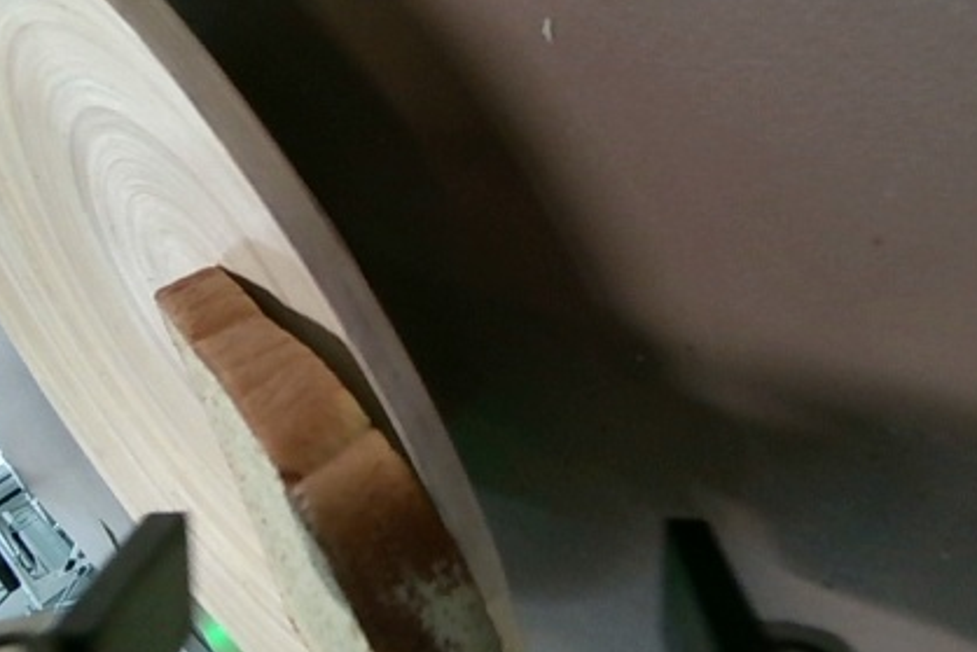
Q: Sideways direction to move the gripper away from the round light-wood plate at [89, 160]?
A: Right
Q: Suppose the gripper extends 19 centimetres forward. Do the fingertips end up beyond the point level with the round light-wood plate at [89, 160]? True or false?
A: True
Q: Toward the bread at [384, 604] in the image: is the round light-wood plate at [89, 160] moved up or down?
A: Down
Q: Someone wants to drag the bread at [384, 604] to the round light-wood plate at [89, 160]. Do they drag it right or left in the picture?
A: Left
Q: Thinking about the round light-wood plate at [89, 160], would the bread at [384, 604] need to go farther away from the camera or closer to the camera to end up in the same spot?
A: Farther
